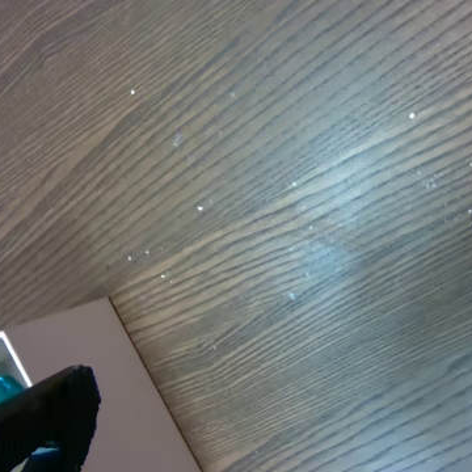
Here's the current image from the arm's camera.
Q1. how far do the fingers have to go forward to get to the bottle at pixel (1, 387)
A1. 20.8 cm

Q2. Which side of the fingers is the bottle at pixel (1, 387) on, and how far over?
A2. 25.9 cm to the left

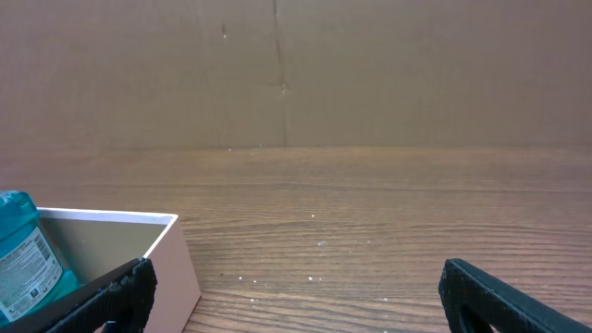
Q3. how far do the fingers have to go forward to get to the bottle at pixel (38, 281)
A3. 12.3 cm

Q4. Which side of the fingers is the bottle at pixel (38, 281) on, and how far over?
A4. 22.6 cm to the left

